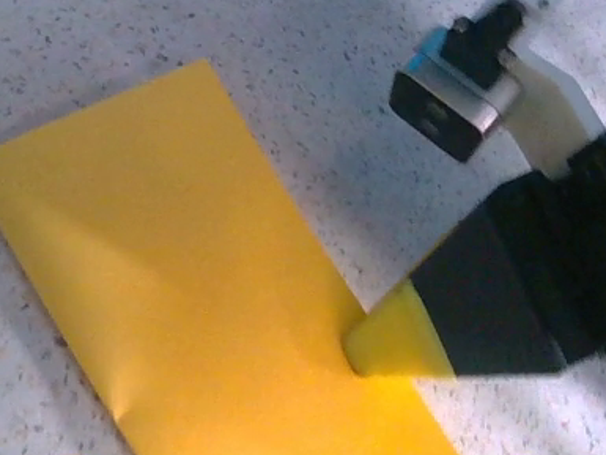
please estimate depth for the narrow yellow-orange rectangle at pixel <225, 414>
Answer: 20.8cm
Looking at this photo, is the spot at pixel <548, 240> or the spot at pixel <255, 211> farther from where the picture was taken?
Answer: The spot at pixel <255, 211>
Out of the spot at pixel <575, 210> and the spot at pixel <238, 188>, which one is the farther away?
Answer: The spot at pixel <238, 188>
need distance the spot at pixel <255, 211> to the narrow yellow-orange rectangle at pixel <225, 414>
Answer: 8.0cm
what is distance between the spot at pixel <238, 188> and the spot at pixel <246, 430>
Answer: 9.3cm
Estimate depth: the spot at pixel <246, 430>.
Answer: 20.9cm
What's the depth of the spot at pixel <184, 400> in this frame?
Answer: 20.5cm
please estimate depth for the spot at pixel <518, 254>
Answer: 19.7cm
